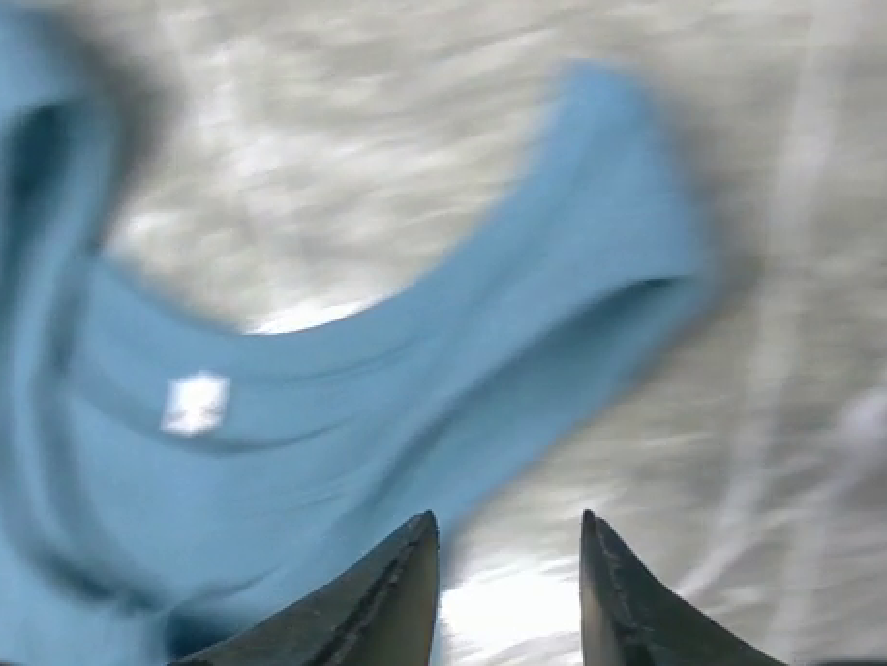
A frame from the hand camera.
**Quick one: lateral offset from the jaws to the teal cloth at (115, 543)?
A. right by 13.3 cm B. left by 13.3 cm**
B. left by 13.3 cm

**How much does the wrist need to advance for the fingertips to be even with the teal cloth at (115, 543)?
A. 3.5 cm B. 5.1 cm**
B. 5.1 cm

